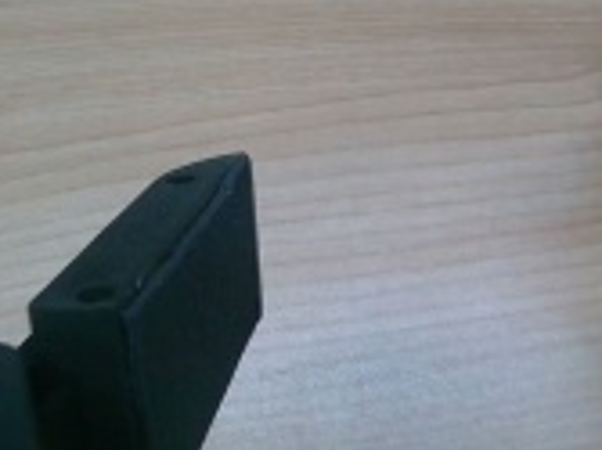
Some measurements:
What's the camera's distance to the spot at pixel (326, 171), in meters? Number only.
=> 0.193
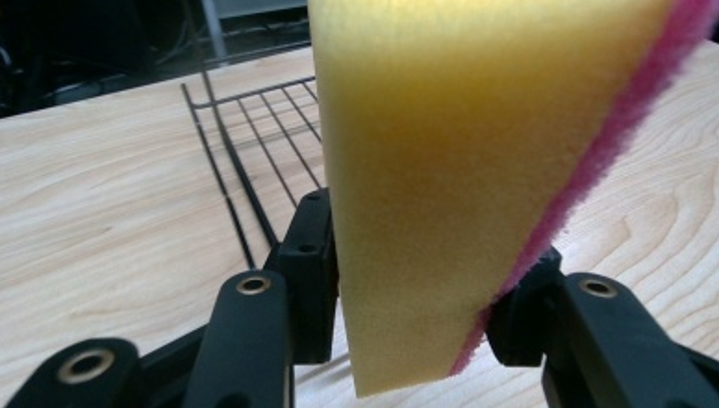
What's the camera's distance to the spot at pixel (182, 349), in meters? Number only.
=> 0.065
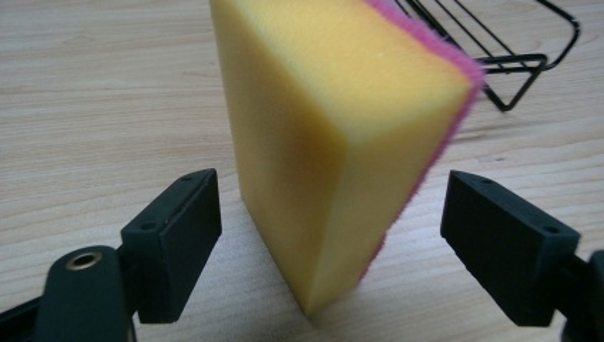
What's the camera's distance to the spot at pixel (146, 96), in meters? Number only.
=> 0.205
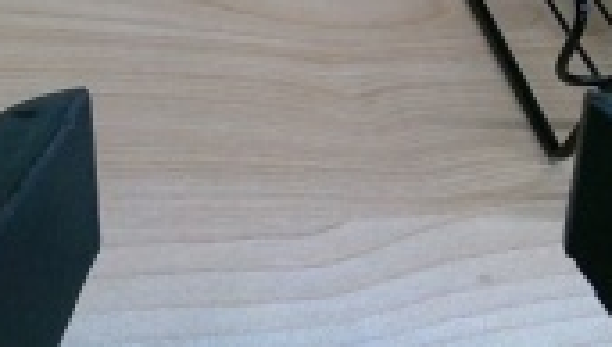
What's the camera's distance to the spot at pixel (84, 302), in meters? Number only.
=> 0.185
